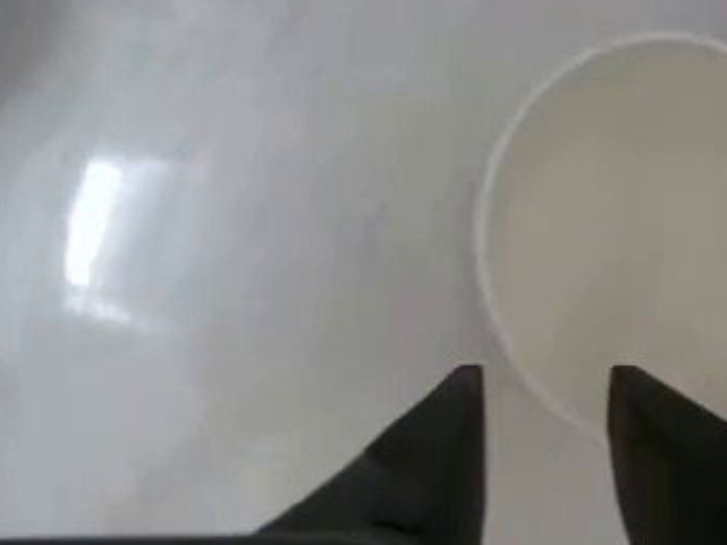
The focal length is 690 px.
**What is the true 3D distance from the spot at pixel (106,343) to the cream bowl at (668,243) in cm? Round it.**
25

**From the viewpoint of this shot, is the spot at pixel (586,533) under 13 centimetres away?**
No

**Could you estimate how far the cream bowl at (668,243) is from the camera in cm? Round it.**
31

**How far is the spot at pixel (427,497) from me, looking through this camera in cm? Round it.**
6

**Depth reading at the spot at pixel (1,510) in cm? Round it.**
28

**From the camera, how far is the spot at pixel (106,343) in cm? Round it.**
28

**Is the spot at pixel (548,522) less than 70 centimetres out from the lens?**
Yes

